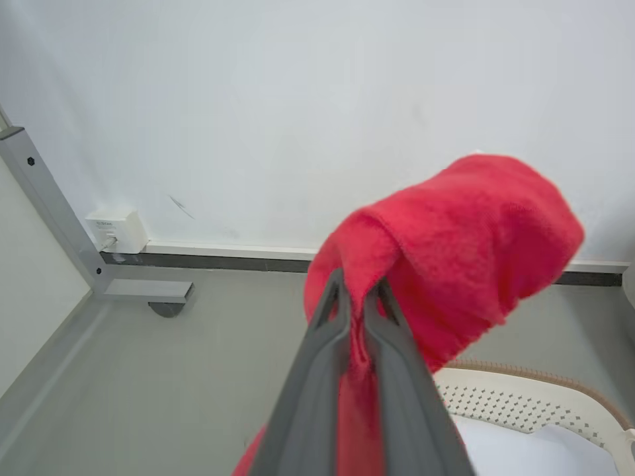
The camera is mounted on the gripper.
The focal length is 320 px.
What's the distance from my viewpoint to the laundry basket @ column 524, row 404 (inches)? 16.3
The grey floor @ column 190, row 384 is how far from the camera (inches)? 22.8
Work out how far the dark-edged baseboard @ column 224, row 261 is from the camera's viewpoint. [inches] 30.9
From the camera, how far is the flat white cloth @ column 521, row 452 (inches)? 16.2
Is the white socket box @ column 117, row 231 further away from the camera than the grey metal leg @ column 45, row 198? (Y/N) Y
